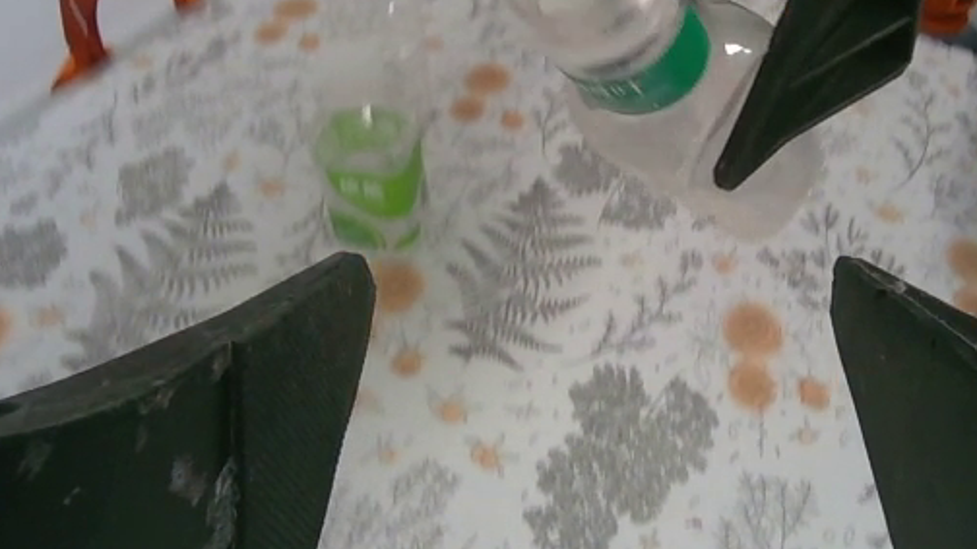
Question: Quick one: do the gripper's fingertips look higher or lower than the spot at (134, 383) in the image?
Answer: Higher.

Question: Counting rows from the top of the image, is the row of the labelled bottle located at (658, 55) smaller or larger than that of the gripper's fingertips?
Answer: Smaller.

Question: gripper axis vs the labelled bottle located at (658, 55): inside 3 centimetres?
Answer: Yes.

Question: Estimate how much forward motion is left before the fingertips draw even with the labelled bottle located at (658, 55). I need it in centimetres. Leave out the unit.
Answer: 6.2

